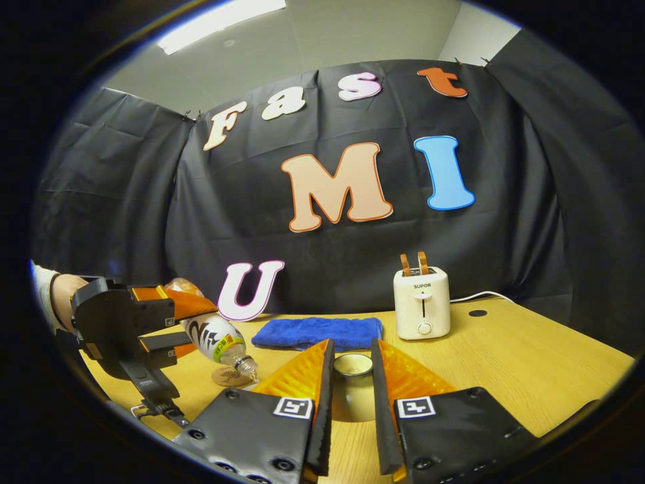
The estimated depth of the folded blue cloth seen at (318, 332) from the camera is 50.3 centimeters.
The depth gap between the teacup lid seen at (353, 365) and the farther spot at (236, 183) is 82.6 centimeters.
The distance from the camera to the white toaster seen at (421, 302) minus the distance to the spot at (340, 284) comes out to -37.4 centimeters.
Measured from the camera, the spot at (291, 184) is 83.3 centimeters away.
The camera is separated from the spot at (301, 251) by 82.8 centimeters.
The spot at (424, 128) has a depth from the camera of 66.0 centimeters.
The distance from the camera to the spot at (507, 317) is 37.8 centimeters.
